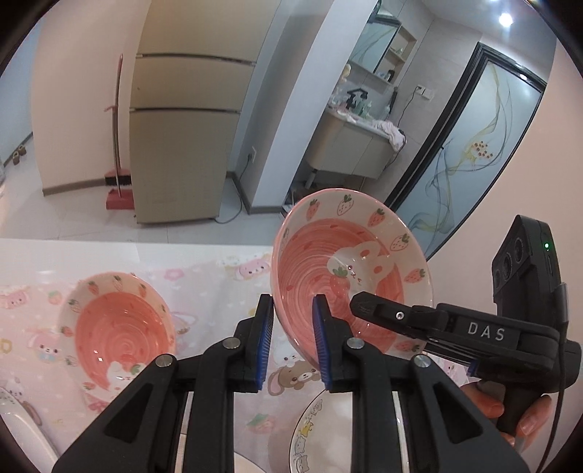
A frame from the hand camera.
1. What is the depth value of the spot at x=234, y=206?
Close to 152.3 centimetres.
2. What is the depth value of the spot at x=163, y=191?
Close to 101.0 centimetres.
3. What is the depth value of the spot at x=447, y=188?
Close to 144.8 centimetres.
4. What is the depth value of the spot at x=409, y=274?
Close to 15.4 centimetres.
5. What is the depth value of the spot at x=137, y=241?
Close to 103.5 centimetres.
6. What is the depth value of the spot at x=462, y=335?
Close to 7.4 centimetres.
